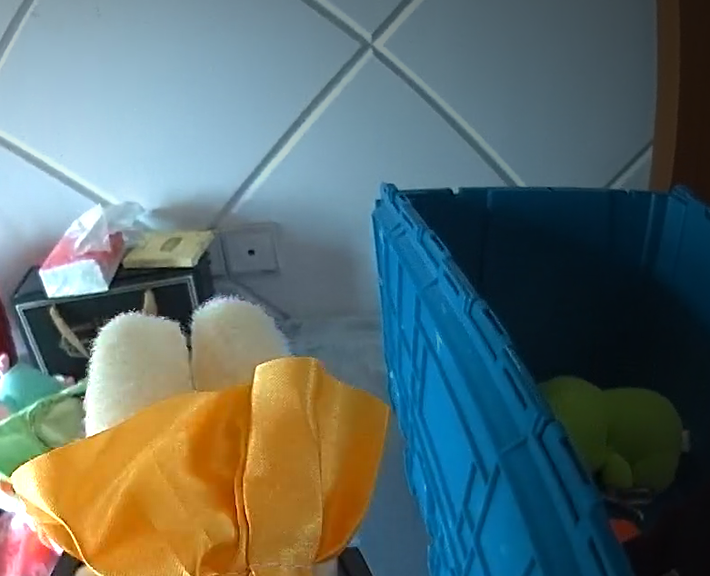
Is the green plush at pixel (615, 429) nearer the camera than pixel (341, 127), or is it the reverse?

The green plush at pixel (615, 429)

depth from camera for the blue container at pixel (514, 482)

Approximately 254 millimeters

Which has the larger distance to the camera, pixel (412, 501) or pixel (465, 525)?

Pixel (412, 501)

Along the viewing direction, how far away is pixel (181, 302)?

Approximately 724 millimeters

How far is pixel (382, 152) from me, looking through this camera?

Approximately 807 millimeters

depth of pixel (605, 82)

Approximately 780 millimeters

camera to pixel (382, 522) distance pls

Approximately 561 millimeters

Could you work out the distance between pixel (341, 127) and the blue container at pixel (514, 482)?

Approximately 627 millimeters

